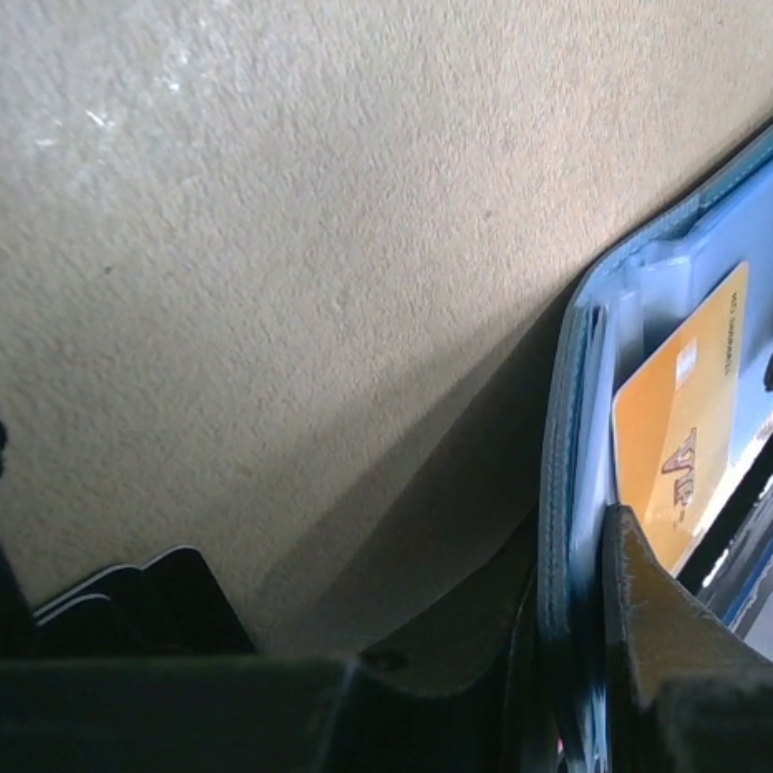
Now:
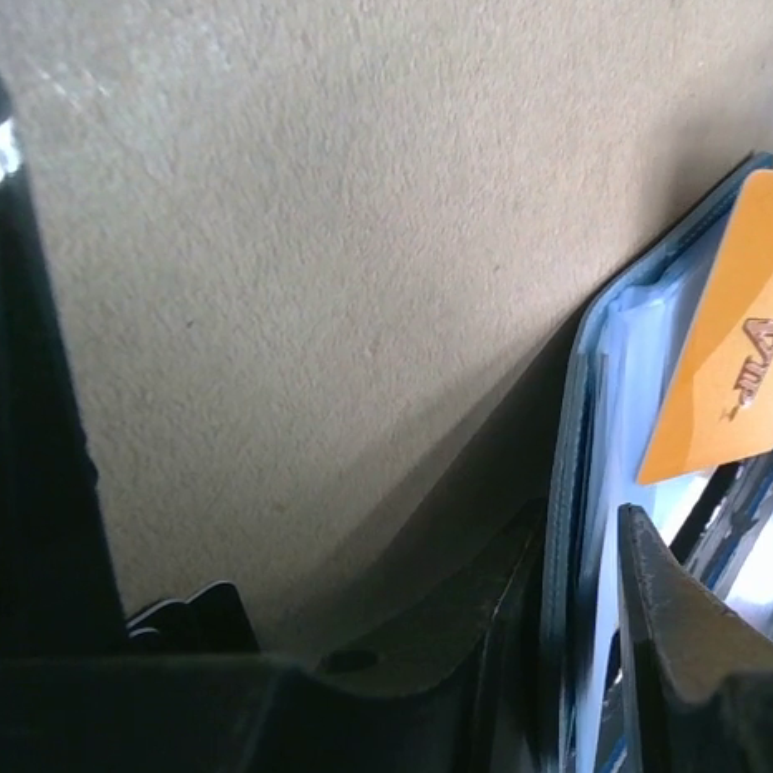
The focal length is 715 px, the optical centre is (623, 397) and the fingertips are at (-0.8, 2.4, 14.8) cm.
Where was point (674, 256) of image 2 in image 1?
[706, 208]
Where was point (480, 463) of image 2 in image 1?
[484, 425]
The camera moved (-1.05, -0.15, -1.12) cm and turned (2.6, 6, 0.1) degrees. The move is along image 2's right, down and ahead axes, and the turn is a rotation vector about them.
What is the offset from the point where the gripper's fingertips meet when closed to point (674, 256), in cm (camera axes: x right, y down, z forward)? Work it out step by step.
In image 1: (706, 208)
Lens distortion: small
Corrected for the turn = (706, 208) rotated by (-2.6, -6, -0.1) degrees = (630, 243)
Disparity in x = 630 − 674 = -44 px
Pixels from centre = 630 − 623 = 7 px
Depth = (focal length × move right − pixels from centre × move ahead) ÷ disparity = (715 × (-1.05) − 7 × (-1.12)) ÷ (-44) = (-750.75 − (-7.84)) ÷ (-44) = -742.91 ÷ (-44) = 16.9 cm
Right of the camera = (x − centre x) × depth ÷ focal length = (674 − 623) × 16.9 ÷ 715 = 1.2 cm
Down from the camera = (y − centre y) × depth ÷ focal length = (256 − 397) × 16.9 ÷ 715 = -3.3 cm
From the fingertips = (right, down, depth) − fingertips = (1.2, -3.3, 16.9) − (-0.8, 2.4, 14.8) = (2.0, -5.7, 2.1) cm
Between the fingers? no
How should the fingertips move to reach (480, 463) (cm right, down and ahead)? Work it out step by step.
In image 1: (484, 425)
Lens distortion: small
Corrected for the turn = (484, 425) rotated by (-2.6, -6, -0.1) degrees = (404, 459)
Disparity in x = 404 − 480 = -76 px
Pixels from centre = 404 − 623 = -219 px
Depth = (focal length × move right − pixels from centre × move ahead) ÷ disparity = (715 × (-1.05) − (-219) × (-1.12)) ÷ (-76) = (-750.75 − 245.28) ÷ (-76) = -996.03 ÷ (-76) = 13.1 cm
Right of the camera = (x − centre x) × depth ÷ focal length = (480 − 623) × 13.1 ÷ 715 = -2.6 cm
Down from the camera = (y − centre y) × depth ÷ focal length = (463 − 397) × 13.1 ÷ 715 = 1.2 cm
From the fingertips = (right, down, depth) − fingertips = (-2.6, 1.2, 13.1) − (-0.8, 2.4, 14.8) = (-1.8, -1.2, -1.7) cm
Between the fingers? no
